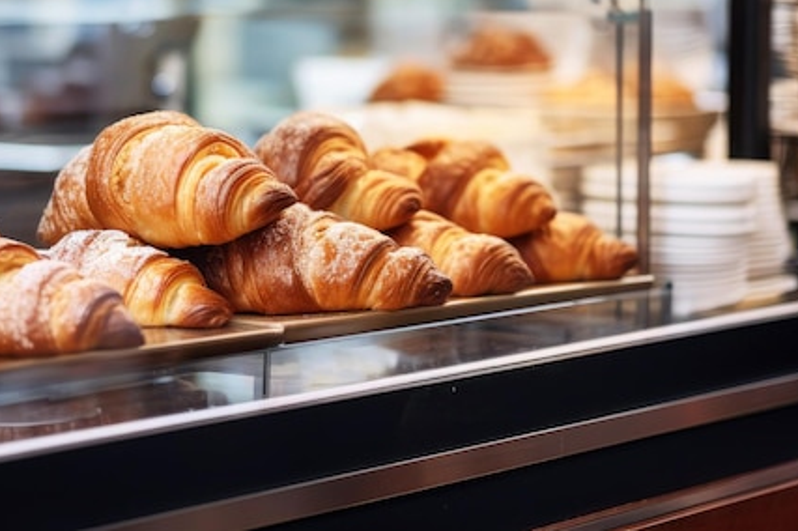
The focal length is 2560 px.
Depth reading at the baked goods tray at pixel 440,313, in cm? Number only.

199

